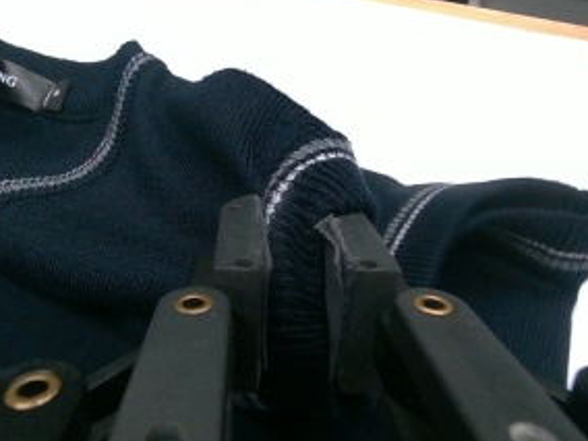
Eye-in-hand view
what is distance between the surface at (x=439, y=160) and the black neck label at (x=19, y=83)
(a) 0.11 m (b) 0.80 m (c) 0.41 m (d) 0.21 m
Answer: d
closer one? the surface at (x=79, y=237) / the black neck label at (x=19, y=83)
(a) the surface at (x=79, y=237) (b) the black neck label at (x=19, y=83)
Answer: a
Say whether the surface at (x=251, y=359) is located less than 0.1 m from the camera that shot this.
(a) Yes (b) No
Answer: a
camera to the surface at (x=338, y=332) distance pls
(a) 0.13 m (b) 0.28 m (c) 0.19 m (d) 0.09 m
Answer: d
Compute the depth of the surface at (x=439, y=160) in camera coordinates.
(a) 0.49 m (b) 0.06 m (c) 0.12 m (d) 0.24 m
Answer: d
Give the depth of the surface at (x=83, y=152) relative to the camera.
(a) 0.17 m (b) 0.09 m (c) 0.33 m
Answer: a
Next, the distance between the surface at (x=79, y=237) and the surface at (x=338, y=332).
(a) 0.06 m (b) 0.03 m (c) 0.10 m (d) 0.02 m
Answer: c
